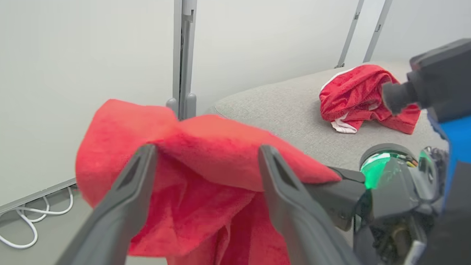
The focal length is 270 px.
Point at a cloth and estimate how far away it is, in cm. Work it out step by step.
Pixel: (351, 92)
Edge pixels: (369, 120), (370, 64)
Size in the image = sqrt((370 - 369)^2 + (120 - 64)^2) = 56 px
Actual size: about 10.1 cm
Distance = focal length * actual size / size in the image = 270 * 10.1 / 56 = 48.7 cm
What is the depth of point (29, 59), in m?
0.54
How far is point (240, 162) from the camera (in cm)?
11.2
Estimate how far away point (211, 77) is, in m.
0.93
